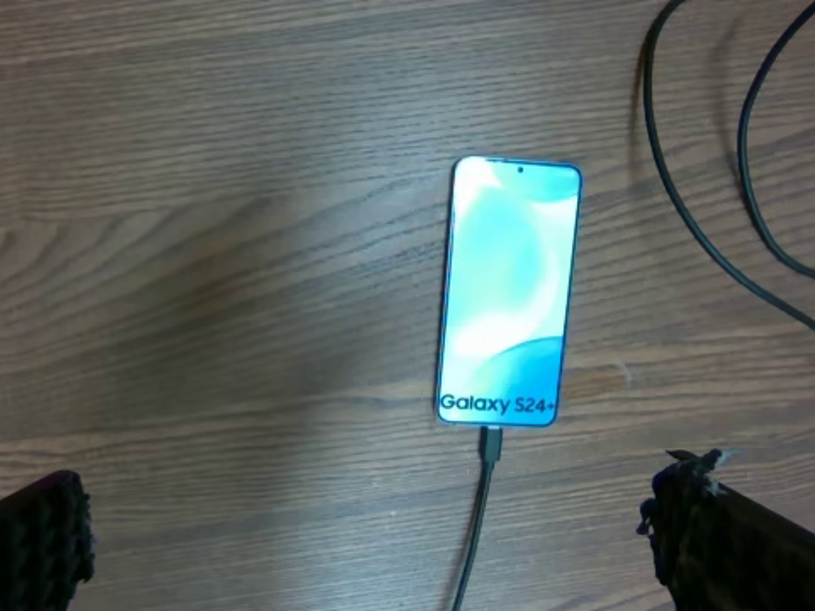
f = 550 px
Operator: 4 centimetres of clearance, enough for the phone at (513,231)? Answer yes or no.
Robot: no
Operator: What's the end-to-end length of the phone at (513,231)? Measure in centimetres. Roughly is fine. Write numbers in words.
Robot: sixteen centimetres
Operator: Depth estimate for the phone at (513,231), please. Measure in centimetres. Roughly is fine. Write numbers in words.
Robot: thirty-two centimetres
